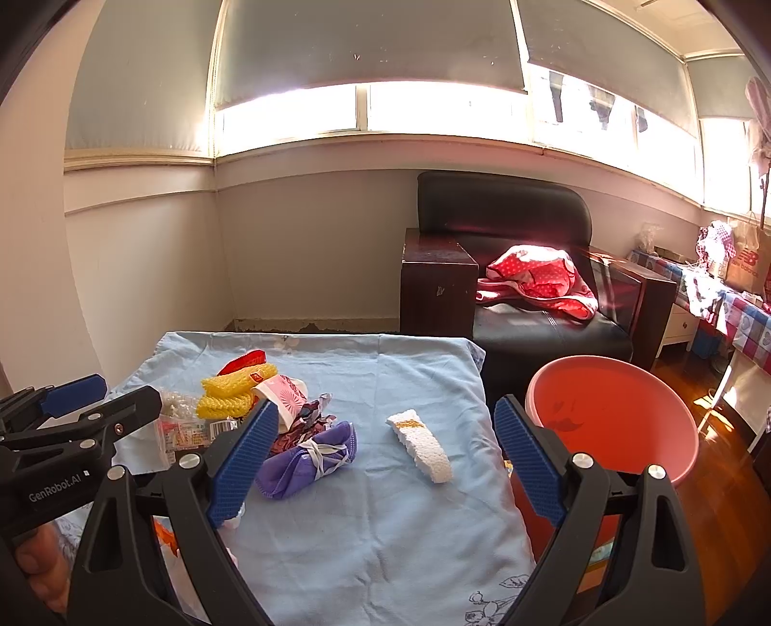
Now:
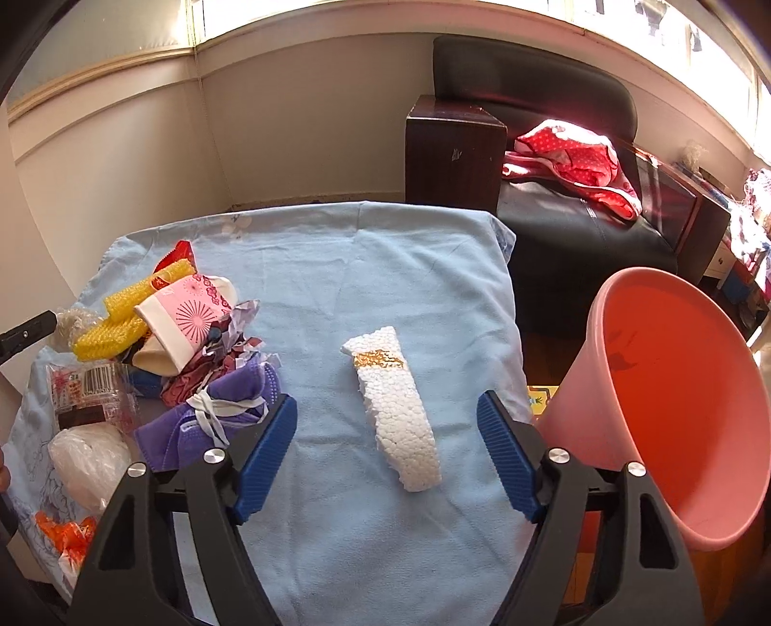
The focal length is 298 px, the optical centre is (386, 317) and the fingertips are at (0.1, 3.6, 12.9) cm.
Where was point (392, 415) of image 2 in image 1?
[423, 446]
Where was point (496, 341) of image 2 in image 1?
[474, 412]
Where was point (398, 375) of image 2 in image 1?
[422, 430]
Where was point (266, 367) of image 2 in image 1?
[350, 427]
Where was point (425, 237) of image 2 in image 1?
[425, 358]
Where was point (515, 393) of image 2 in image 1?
[488, 436]
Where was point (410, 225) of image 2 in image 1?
[414, 350]
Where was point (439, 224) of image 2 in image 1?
[433, 349]
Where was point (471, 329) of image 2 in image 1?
[459, 408]
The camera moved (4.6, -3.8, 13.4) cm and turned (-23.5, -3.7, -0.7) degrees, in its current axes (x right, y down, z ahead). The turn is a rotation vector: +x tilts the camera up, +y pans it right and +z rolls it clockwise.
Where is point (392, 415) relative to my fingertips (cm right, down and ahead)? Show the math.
In image 1: (423, 446)
Lens distortion: too large to triangulate
Estimated depth ≈ 13.4 cm
Right of the camera ≈ 0.3 cm
Down from the camera ≈ 4.6 cm
From the fingertips = (right, down, depth) - fingertips = (0.3, 4.6, 13.4) - (0.1, 3.6, 12.9) = (0.2, 1.0, 0.5) cm
Between the fingers? maybe
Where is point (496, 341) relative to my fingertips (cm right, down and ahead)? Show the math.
In image 1: (474, 412)
Lens distortion: too large to triangulate
Estimated depth ≈ 17.3 cm
Right of the camera ≈ 6.7 cm
Down from the camera ≈ 1.4 cm
From the fingertips = (right, down, depth) - fingertips = (6.7, 1.4, 17.3) - (0.1, 3.6, 12.9) = (6.6, -2.2, 4.4) cm
Between the fingers? no
